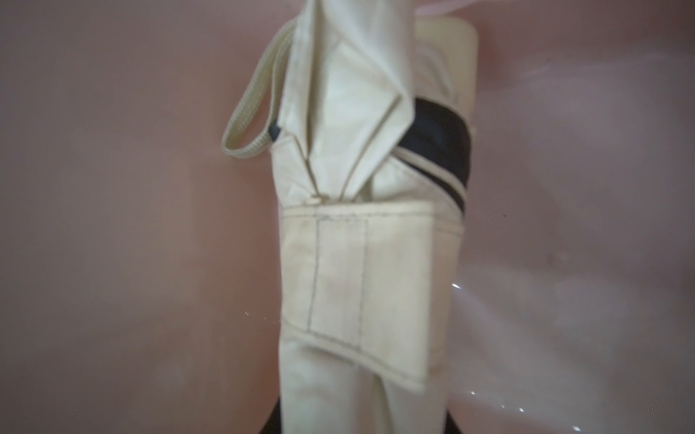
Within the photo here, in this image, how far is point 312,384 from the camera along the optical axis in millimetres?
65

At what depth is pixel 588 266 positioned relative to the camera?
0.11m

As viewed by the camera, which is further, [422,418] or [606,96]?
[606,96]

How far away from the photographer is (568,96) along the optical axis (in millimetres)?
103

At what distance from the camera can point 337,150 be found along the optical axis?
0.06 meters

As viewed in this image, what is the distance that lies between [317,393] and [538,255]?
0.12 meters

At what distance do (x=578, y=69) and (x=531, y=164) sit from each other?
0.04 meters

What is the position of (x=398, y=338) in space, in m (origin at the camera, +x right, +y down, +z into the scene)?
(0.014, 0.029, 0.062)

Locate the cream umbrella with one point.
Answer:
(357, 263)

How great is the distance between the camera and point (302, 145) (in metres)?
0.06

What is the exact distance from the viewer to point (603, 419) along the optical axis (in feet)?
0.39

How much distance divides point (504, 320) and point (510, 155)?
0.266 feet

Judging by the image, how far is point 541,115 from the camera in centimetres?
10.7

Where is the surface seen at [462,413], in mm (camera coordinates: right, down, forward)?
(73, 114, 151)

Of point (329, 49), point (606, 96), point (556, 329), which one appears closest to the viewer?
point (329, 49)

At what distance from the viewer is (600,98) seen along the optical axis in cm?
9.9

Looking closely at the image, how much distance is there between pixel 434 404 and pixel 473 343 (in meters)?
0.10
